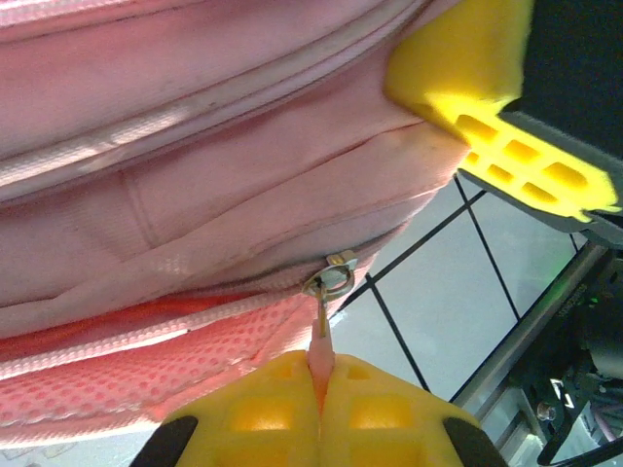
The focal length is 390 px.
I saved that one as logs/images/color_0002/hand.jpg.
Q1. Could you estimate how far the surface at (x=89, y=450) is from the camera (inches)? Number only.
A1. 6.1

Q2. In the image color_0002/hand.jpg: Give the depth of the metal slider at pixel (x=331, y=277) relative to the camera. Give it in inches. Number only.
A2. 4.0

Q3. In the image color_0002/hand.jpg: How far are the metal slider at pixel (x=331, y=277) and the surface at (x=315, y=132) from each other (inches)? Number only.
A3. 1.5

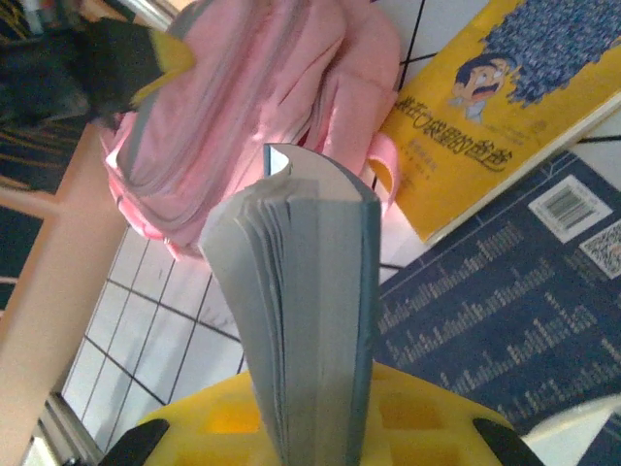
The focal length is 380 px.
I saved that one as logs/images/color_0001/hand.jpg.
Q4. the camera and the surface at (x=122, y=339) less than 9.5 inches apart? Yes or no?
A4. no

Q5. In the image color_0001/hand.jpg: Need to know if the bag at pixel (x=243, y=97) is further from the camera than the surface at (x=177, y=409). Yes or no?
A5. yes

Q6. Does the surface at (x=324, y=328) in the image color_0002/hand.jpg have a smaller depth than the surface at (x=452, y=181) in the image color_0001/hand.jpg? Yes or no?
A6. yes

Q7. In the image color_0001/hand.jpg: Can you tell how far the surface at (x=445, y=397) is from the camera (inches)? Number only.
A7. 2.7

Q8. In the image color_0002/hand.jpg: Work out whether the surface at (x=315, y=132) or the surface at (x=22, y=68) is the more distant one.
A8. surface at (x=315, y=132)

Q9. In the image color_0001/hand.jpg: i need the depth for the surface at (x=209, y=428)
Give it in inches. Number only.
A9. 2.7

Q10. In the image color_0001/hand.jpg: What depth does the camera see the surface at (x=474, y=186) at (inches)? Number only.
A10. 10.2

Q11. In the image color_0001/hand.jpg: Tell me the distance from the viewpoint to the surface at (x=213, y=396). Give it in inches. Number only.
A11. 2.8

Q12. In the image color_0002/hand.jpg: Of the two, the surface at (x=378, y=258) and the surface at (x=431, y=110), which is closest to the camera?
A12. surface at (x=431, y=110)

